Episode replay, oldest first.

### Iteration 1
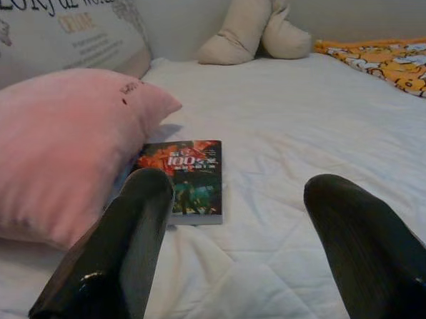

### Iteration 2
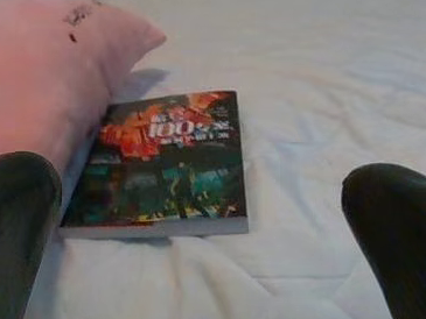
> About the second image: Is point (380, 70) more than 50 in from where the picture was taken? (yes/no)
no
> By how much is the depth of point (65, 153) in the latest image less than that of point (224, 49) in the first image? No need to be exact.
30 in
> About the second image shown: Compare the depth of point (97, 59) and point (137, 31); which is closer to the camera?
point (97, 59)
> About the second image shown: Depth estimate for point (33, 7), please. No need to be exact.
17 in
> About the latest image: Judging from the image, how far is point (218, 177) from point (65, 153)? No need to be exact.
5 in
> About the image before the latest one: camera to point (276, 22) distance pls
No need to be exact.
44 in
